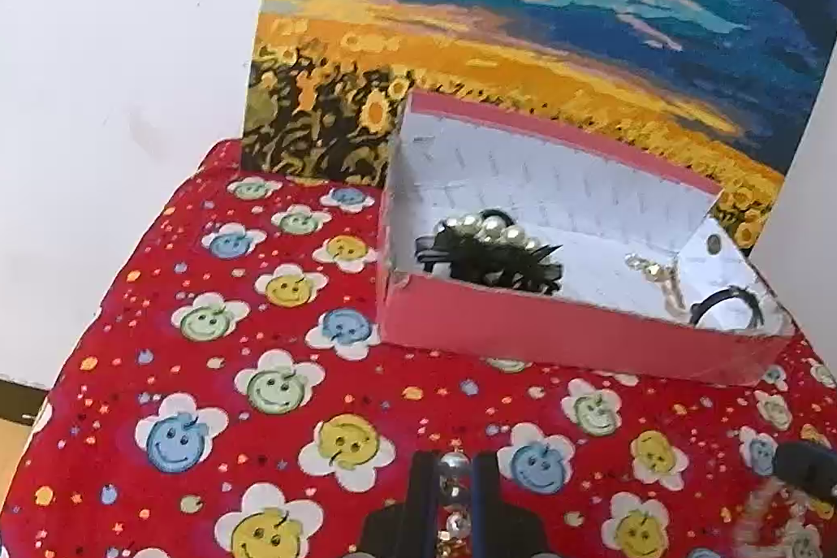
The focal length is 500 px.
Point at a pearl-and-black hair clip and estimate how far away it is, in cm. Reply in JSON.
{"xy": [489, 248], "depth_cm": 26.8}
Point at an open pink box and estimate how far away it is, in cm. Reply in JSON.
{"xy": [582, 326], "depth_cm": 25.2}
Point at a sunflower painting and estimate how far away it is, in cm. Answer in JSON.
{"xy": [541, 16], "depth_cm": 30.6}
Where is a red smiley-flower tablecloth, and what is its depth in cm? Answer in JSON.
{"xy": [265, 398], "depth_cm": 21.1}
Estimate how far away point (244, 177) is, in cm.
34.8
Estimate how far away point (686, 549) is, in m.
0.207
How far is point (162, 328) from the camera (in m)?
0.222
